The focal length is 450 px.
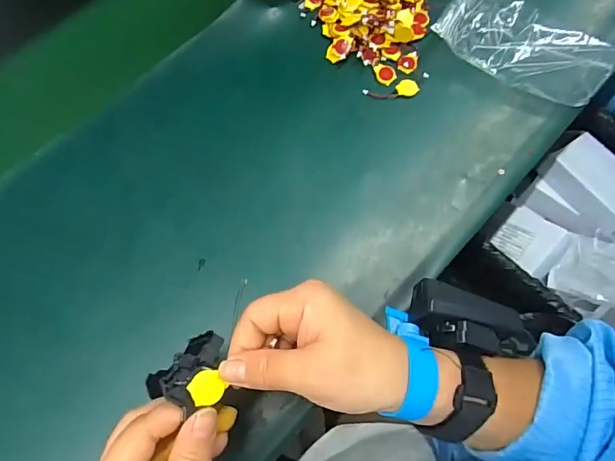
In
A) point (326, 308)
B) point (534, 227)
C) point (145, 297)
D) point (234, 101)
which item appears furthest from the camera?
point (534, 227)

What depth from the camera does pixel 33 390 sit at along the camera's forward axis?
0.377 metres

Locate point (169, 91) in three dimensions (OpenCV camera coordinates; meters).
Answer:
(-0.136, -0.136, 0.439)

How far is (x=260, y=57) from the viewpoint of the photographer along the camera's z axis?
1.569 feet

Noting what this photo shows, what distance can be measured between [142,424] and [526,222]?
57.9 cm

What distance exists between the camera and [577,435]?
10.54 inches

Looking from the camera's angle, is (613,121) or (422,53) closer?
(422,53)

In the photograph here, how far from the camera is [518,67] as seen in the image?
1.572 ft

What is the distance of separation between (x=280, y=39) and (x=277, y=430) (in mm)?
391

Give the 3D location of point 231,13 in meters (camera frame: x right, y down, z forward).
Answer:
(-0.083, -0.236, 0.487)

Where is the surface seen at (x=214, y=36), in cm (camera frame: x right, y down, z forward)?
(-9.8, -20.4, 47.2)

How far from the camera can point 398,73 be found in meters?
0.483

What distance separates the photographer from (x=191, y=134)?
0.443m

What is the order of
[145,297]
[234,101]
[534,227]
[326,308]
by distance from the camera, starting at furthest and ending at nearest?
[534,227], [234,101], [145,297], [326,308]

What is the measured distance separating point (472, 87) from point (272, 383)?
0.388m

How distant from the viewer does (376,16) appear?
485mm

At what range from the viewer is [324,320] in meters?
0.260

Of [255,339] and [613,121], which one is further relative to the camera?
[613,121]

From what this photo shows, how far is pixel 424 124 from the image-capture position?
0.469m

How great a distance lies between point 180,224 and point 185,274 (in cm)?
4.9

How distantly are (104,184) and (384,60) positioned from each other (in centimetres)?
31.4

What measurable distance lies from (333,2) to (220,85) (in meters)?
0.168

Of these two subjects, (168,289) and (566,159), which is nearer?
(168,289)
